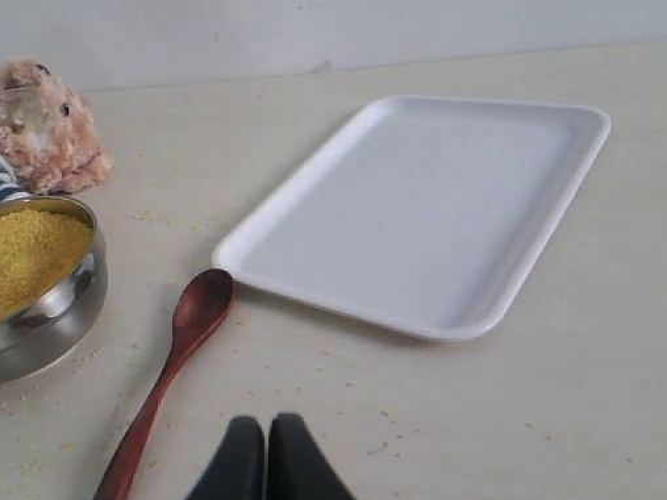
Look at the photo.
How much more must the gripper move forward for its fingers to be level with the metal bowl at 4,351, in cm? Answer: 22 centimeters
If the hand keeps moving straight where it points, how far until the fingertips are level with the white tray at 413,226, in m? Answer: 0.32 meters
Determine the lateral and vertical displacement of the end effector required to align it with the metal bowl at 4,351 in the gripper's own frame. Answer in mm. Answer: left: 141 millimeters, down: 84 millimeters
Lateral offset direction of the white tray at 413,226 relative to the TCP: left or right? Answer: right
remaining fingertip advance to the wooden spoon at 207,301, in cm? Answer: 28 centimeters
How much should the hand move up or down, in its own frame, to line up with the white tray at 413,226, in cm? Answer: down: 4 centimeters
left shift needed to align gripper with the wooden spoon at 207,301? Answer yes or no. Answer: yes
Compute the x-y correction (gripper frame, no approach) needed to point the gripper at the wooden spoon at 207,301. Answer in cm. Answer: left: 4 centimeters, down: 8 centimeters
